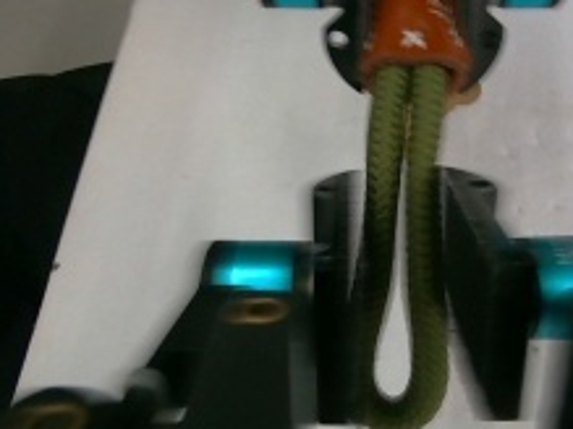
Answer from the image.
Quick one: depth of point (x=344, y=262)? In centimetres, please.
7.8 cm
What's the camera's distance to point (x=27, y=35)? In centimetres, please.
116.9 cm
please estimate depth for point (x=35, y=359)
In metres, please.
0.211 m
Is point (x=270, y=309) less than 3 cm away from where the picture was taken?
no
